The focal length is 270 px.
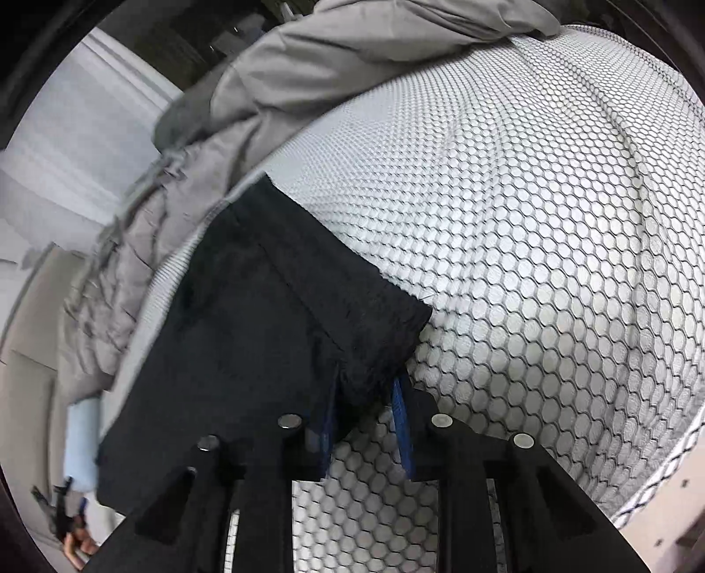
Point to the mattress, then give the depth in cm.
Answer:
[551, 264], 10.9 cm

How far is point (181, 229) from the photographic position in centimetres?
50.3

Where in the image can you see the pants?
[247, 331]

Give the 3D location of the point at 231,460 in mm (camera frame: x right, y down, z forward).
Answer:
(-40, 49, 66)

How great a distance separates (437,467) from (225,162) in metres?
0.553

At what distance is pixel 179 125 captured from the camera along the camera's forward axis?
44.9cm

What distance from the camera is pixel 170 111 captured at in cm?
48.4

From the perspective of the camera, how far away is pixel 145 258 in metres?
0.558

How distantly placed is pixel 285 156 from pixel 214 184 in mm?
191

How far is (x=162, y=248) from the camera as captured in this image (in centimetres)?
54.7

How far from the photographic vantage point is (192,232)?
0.498 metres

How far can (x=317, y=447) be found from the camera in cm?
7.2

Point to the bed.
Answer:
[309, 66]

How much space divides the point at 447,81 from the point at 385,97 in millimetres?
92

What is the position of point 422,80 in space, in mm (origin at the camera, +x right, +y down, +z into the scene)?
(81, -296, 271)

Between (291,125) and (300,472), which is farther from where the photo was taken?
(291,125)

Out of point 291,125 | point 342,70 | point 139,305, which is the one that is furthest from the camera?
point 139,305

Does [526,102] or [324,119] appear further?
[324,119]

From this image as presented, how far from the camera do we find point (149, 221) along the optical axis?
537mm

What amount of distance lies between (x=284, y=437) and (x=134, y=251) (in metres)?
0.794
